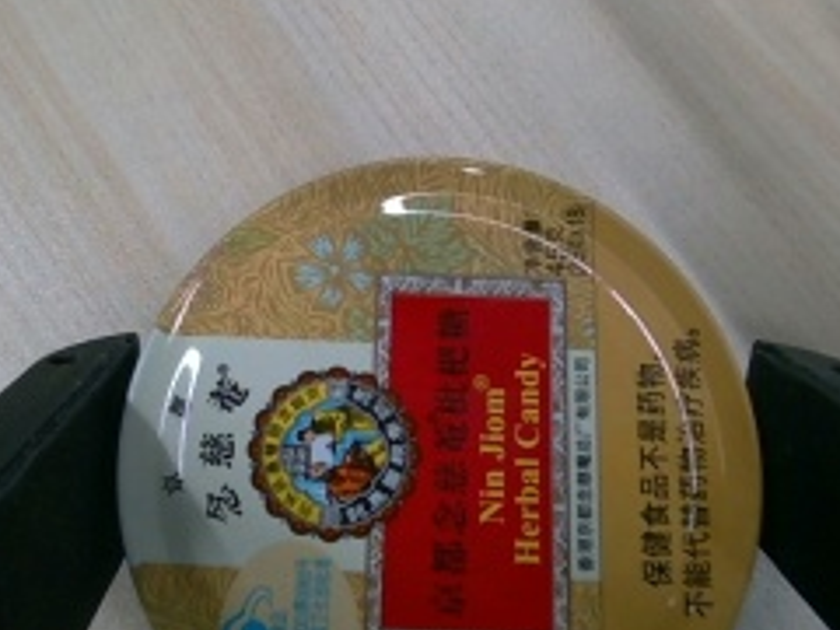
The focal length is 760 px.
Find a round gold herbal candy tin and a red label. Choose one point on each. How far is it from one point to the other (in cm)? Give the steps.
Round gold herbal candy tin: at (442, 467), depth ~ 8.2 cm
Red label: at (470, 533), depth ~ 8.0 cm
Gap in the image plane ~ 0.7 cm
Depth gap = 8.2 - 8.0 = 0.2 cm
Total distance = sqrt(gap in the image plane**2 + depth gap**2) = sqrt(0.7**2 + 0.2**2) = 0.7 cm
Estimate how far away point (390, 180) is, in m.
0.089
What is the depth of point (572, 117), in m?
0.116
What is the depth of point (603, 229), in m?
0.088
